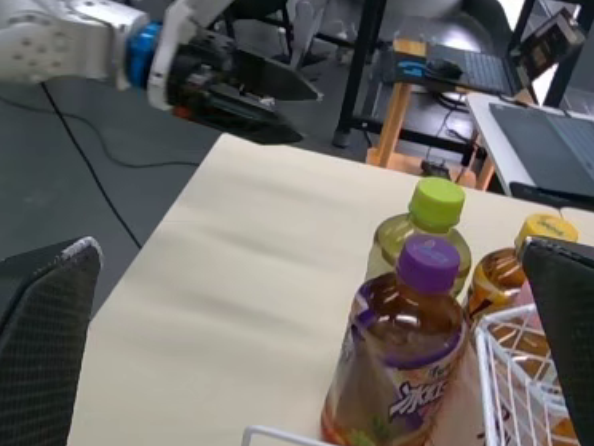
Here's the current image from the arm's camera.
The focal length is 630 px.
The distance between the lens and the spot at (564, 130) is 121.1 cm.
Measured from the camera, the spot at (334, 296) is 51.4 cm away.
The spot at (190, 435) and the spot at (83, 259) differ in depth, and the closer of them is the spot at (83, 259).
